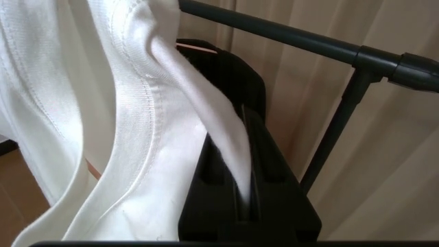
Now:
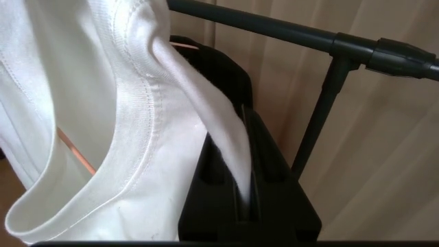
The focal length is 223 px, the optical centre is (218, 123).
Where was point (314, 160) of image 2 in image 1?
[323, 168]
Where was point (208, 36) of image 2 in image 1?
[225, 41]
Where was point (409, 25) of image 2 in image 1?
[429, 39]
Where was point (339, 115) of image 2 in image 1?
[352, 125]
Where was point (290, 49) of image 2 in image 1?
[306, 57]
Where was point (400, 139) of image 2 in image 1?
[413, 153]
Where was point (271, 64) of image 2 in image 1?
[285, 71]
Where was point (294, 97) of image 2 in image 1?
[307, 104]
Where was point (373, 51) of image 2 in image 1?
[397, 65]
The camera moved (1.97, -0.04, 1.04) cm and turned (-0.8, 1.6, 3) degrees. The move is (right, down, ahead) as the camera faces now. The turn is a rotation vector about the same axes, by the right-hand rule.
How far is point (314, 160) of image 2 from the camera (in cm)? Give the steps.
In image 1: (323, 168)
Lens distortion: small
Corrected for the turn = (323, 168) rotated by (0.8, -1.6, -3) degrees = (317, 159)
Shift in x = 317 - 314 = 3 px, too small to triangulate
Estimated depth ≈ 80.3 cm
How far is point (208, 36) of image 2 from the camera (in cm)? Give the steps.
In image 1: (225, 41)
Lens distortion: small
Corrected for the turn = (225, 41) rotated by (0.8, -1.6, -3) degrees = (214, 37)
Shift in x = 214 - 208 = 6 px, too small to triangulate
Estimated depth ≈ 77.0 cm
